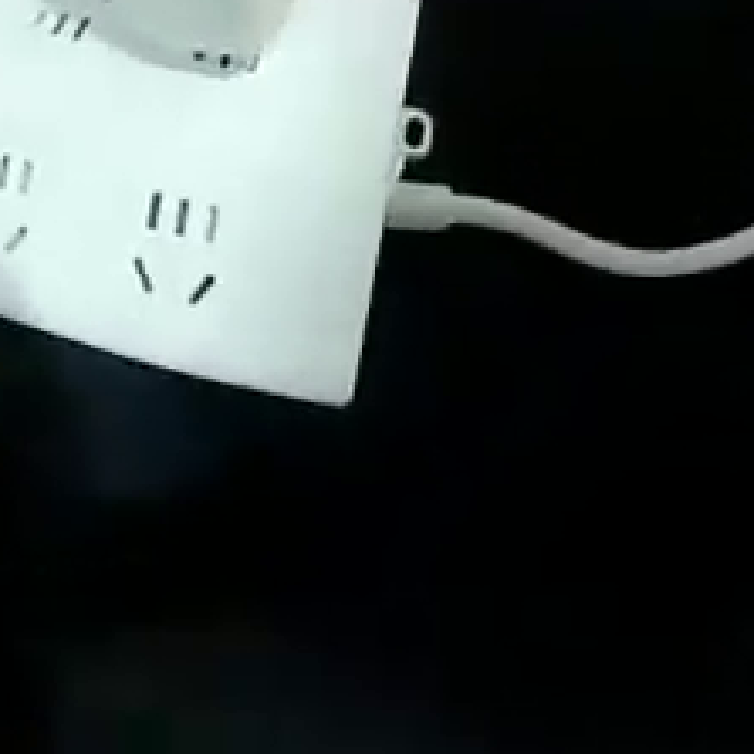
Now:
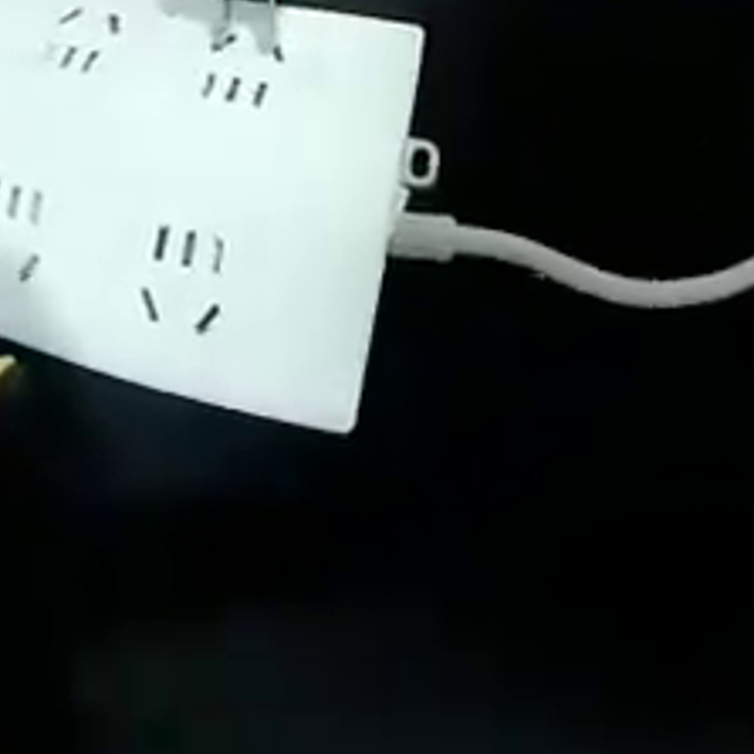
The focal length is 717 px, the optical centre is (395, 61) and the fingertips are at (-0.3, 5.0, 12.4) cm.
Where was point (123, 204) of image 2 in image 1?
[115, 173]
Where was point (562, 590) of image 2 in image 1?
[565, 569]
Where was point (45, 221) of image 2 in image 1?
[35, 191]
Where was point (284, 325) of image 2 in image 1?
[280, 294]
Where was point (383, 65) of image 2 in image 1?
[378, 33]
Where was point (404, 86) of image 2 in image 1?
[398, 54]
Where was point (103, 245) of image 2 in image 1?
[95, 214]
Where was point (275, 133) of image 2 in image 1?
[269, 101]
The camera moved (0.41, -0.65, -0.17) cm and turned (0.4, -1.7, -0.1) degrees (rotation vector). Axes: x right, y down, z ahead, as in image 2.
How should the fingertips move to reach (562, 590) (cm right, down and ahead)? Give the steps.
Match in image 1: (565, 569)
Lens distortion: too large to triangulate
Depth ≈ 13.5 cm
Right of the camera ≈ 4.1 cm
Down from the camera ≈ 12.8 cm
Offset = (right, down, depth) − fingertips = (4.1, 12.8, 13.5) − (-0.3, 5.0, 12.4) = (4.4, 7.8, 1.1) cm
Between the fingers? no
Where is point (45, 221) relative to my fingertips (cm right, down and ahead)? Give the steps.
Match in image 1: (35, 191)
Lens distortion: too large to triangulate
Depth ≈ 14.6 cm
Right of the camera ≈ -7.9 cm
Down from the camera ≈ 3.6 cm
Offset = (right, down, depth) − fingertips = (-7.9, 3.6, 14.6) − (-0.3, 5.0, 12.4) = (-7.6, -1.4, 2.2) cm
Between the fingers? no
